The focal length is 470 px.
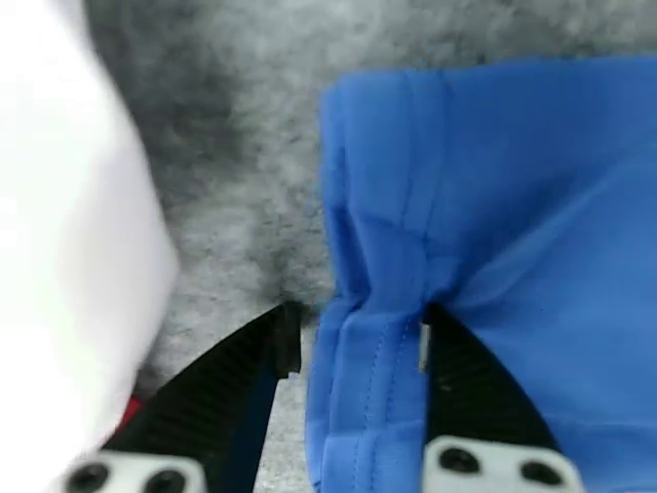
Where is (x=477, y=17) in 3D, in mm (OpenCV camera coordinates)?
(23, -32, 67)

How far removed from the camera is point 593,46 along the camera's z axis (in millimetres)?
70

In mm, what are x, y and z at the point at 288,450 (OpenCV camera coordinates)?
(-9, 71, 160)

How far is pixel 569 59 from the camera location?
7.2cm

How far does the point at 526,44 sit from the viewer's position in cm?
7.0

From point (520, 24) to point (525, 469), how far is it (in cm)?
6.8

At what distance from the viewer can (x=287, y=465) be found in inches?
6.52

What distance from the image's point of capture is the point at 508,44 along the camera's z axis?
70 mm

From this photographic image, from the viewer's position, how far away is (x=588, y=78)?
7.4cm

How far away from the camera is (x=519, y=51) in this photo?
7.1 cm

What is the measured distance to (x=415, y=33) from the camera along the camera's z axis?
6.9 centimetres
